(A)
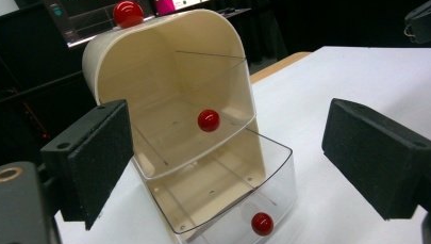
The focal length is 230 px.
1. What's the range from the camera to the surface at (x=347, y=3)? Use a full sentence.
In camera coordinates, the surface at (x=347, y=3) has a depth of 44.9 inches.
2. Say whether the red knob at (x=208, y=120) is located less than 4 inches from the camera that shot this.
no
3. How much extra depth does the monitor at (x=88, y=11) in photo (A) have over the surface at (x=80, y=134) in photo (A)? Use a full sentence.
From the viewpoint, the monitor at (x=88, y=11) in photo (A) is farther than the surface at (x=80, y=134) in photo (A) by approximately 53.1 inches.
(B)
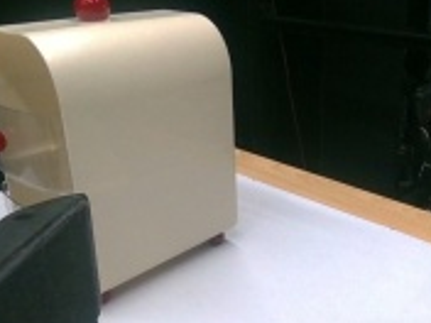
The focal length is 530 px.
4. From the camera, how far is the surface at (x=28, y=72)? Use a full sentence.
In camera coordinates, the surface at (x=28, y=72) has a depth of 18.8 inches.
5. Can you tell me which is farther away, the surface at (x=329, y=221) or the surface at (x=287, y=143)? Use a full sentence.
Given the surface at (x=329, y=221) and the surface at (x=287, y=143), the farther one from the lens is the surface at (x=287, y=143).
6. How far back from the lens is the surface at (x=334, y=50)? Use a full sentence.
The distance between the lens and the surface at (x=334, y=50) is 69.0 inches.
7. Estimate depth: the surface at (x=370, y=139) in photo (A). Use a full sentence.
The depth at the surface at (x=370, y=139) in photo (A) is 2.8 inches.
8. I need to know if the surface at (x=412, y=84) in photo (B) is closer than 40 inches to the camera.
no
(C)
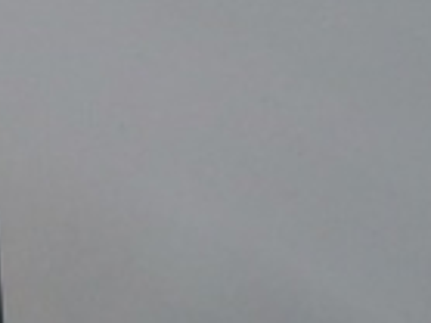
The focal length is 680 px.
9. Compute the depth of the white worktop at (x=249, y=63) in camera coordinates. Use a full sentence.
The z-distance from the camera to the white worktop at (x=249, y=63) is 11.0 inches.
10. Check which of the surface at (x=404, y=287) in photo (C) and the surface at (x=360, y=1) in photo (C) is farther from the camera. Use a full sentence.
Of the pair the surface at (x=404, y=287) in photo (C) and the surface at (x=360, y=1) in photo (C), the one farther out is the surface at (x=360, y=1) in photo (C).
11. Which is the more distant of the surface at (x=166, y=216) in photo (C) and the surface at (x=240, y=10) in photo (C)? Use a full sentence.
Out of the surface at (x=166, y=216) in photo (C) and the surface at (x=240, y=10) in photo (C), the one further from the camera is the surface at (x=240, y=10) in photo (C).
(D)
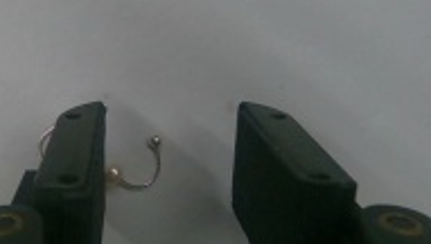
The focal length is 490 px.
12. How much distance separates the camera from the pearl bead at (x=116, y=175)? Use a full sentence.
The pearl bead at (x=116, y=175) is at a depth of 4.4 inches.
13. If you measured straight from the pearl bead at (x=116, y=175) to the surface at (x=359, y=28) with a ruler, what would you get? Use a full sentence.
Measured in 3D, the distance from the pearl bead at (x=116, y=175) to the surface at (x=359, y=28) is 2.8 inches.
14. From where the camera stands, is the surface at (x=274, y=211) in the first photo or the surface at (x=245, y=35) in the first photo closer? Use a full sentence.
Between the surface at (x=245, y=35) in the first photo and the surface at (x=274, y=211) in the first photo, the nearer to the camera turns out to be the surface at (x=274, y=211) in the first photo.
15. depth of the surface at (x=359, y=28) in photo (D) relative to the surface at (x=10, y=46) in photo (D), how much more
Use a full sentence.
The range offset of the surface at (x=359, y=28) in photo (D) beyond the surface at (x=10, y=46) in photo (D) is 1.0 inches.
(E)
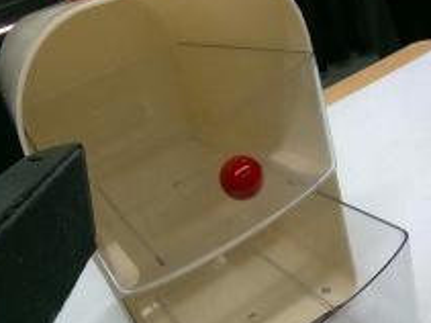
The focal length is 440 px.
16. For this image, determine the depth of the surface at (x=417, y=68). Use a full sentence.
The picture puts the surface at (x=417, y=68) at a depth of 23.0 inches.
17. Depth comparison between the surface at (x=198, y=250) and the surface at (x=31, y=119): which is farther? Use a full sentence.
Comparing how far the surface at (x=198, y=250) and the surface at (x=31, y=119) are from the camera, the farther is the surface at (x=31, y=119).
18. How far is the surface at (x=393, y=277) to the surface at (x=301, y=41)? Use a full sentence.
Between the surface at (x=393, y=277) and the surface at (x=301, y=41), the distance is 4.4 inches.
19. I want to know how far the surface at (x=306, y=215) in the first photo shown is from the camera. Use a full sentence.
The estimated depth of the surface at (x=306, y=215) in the first photo shown from the camera is 9.5 inches.
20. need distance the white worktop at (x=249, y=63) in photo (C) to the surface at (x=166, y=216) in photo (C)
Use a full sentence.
The real-world distance between the white worktop at (x=249, y=63) in photo (C) and the surface at (x=166, y=216) in photo (C) is approximately 3.3 inches.
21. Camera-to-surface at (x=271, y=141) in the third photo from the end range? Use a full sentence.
From the lens, the surface at (x=271, y=141) in the third photo from the end is about 10.0 inches away.
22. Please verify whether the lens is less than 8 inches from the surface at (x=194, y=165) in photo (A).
no
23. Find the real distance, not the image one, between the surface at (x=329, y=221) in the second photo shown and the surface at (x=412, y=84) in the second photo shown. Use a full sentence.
Between the surface at (x=329, y=221) in the second photo shown and the surface at (x=412, y=84) in the second photo shown, the distance is 67.3 inches.
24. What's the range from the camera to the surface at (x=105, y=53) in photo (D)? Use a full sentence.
The depth of the surface at (x=105, y=53) in photo (D) is 4.5 inches.
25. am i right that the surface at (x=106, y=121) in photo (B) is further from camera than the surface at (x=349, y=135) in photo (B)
no
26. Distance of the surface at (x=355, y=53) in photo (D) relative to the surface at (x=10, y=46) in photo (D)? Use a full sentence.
Taking depth into account, the surface at (x=10, y=46) in photo (D) and the surface at (x=355, y=53) in photo (D) are 3.4 inches apart.
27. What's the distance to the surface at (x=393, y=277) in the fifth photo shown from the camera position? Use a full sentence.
Looking through the camera, the surface at (x=393, y=277) in the fifth photo shown is about 7.3 inches away.
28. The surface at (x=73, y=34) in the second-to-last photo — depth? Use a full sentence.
The surface at (x=73, y=34) in the second-to-last photo sits 4.4 inches from the camera.
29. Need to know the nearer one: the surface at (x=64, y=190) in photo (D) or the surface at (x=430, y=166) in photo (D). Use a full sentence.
Comparing how far the surface at (x=64, y=190) in photo (D) and the surface at (x=430, y=166) in photo (D) are from the camera, the nearer is the surface at (x=64, y=190) in photo (D).
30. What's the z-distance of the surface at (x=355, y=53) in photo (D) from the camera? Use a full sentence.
The picture puts the surface at (x=355, y=53) in photo (D) at a depth of 5.2 inches.
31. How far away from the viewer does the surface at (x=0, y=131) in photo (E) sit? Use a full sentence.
The depth of the surface at (x=0, y=131) in photo (E) is 73.6 inches.
